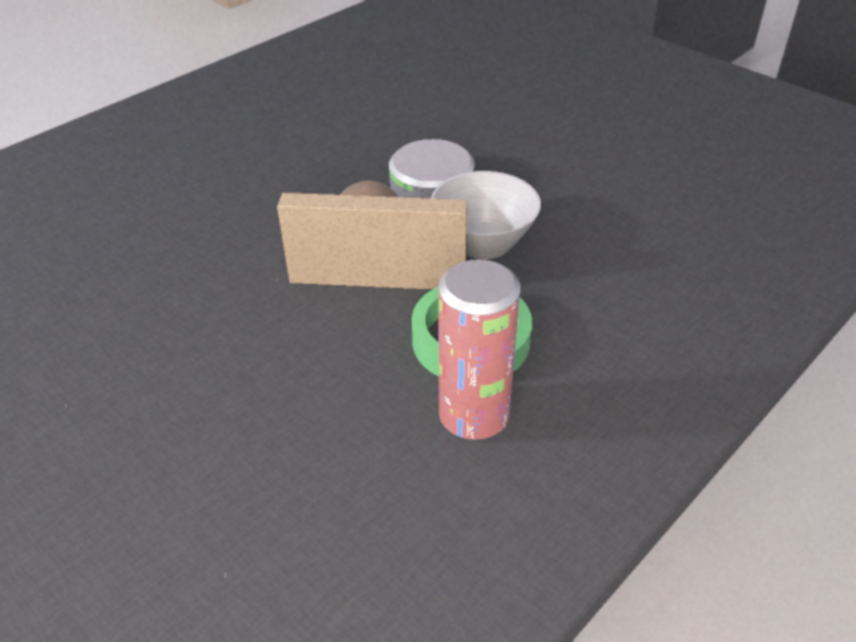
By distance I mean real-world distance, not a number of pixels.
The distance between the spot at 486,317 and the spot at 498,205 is 295 millimetres.
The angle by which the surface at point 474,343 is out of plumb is 0 deg.
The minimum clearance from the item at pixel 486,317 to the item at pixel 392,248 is 116 millimetres.
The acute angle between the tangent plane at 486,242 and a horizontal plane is 66 deg.
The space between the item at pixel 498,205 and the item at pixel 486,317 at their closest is 138 millimetres.
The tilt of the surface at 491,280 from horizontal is 0 deg.
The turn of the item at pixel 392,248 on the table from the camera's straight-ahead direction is 85 deg.
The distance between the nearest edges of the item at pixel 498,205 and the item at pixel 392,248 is 5 millimetres.
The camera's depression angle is 43 deg.
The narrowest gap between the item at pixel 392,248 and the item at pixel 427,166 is 93 millimetres.
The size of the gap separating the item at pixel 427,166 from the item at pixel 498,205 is 12 millimetres.
